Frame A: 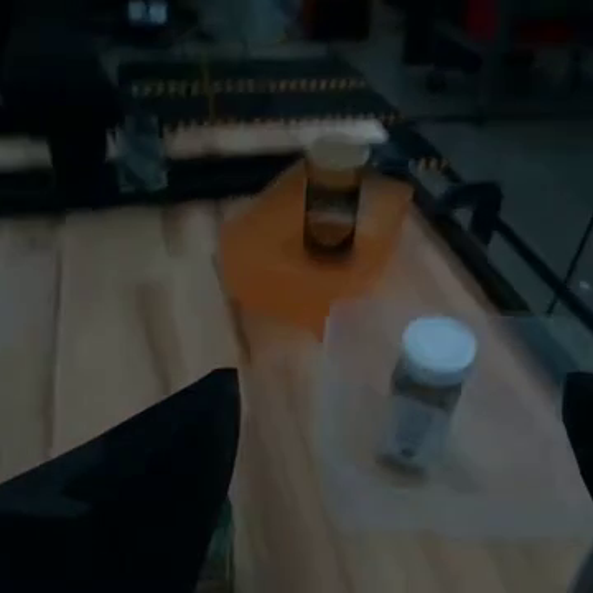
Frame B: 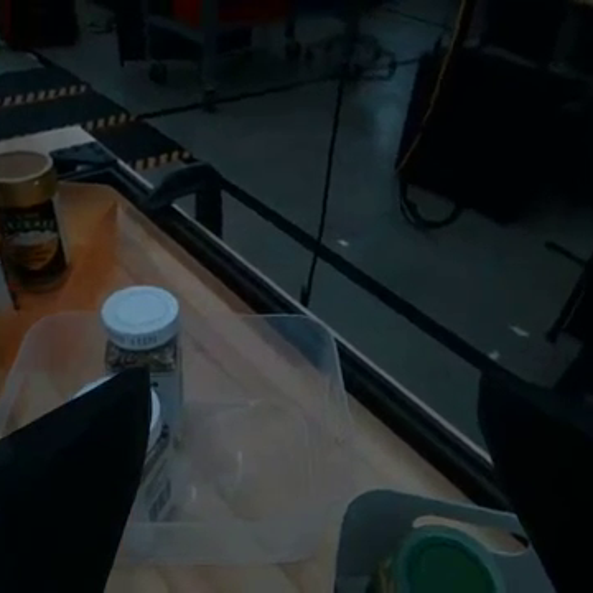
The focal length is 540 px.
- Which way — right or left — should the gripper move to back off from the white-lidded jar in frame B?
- right
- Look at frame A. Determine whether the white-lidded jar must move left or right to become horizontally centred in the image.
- left
